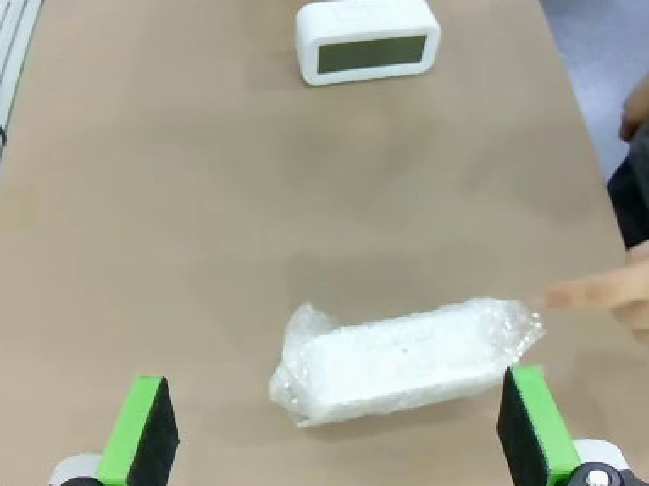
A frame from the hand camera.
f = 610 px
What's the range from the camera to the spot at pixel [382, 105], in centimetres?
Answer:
60 cm
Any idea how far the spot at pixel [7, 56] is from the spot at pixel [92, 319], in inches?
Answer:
20 in
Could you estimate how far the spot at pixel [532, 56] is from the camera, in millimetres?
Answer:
642 mm
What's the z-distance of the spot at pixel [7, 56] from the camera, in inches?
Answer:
31 in
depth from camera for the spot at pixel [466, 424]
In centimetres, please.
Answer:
47 cm
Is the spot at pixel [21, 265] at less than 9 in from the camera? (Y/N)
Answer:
N
